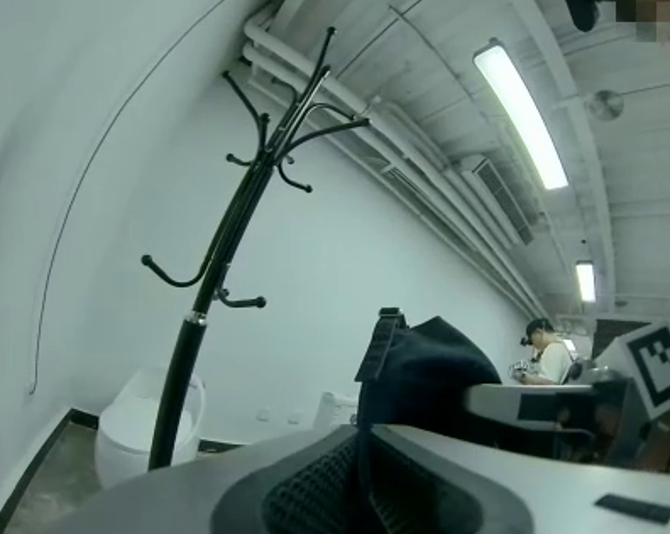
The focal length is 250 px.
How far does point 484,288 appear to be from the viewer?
3.17 metres

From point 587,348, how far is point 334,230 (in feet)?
19.35

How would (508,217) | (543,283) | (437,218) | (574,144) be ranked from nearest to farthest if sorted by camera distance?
(574,144), (508,217), (437,218), (543,283)

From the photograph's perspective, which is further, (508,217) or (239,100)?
(508,217)

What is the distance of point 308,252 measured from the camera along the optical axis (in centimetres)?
192.8

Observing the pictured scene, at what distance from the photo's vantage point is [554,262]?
2860mm

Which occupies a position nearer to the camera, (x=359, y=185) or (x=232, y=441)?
(x=232, y=441)

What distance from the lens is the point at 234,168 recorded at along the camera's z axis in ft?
5.56

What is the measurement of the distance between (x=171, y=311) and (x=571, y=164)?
125.49 inches

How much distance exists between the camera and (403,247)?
7.935ft

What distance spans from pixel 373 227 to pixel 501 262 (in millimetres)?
1938

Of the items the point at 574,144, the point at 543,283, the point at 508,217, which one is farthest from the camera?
the point at 543,283

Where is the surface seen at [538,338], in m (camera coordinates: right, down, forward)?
(1.677, 0.565, 1.665)

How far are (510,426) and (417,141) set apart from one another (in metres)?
2.24

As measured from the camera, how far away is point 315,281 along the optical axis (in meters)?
1.93

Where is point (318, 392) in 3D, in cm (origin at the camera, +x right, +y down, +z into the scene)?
(-14.2, 99.6, 187.5)

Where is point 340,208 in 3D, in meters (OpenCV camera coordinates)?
(0.045, -0.483, 2.099)

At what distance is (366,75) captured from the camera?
1.77 m

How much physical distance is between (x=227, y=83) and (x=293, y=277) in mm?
1558

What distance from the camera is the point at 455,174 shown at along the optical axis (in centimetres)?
209.5

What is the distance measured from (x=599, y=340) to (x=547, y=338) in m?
3.86

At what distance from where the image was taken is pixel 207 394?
58.45 inches
